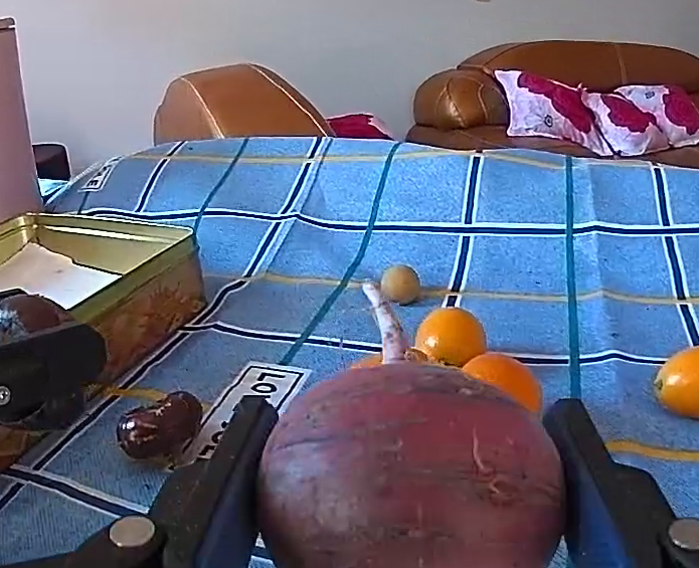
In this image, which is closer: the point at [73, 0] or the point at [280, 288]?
The point at [280, 288]
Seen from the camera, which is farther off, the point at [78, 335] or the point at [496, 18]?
The point at [496, 18]
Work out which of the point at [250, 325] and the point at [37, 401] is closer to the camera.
The point at [37, 401]
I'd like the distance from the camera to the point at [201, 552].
7.3cm
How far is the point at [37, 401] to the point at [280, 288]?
28.4cm
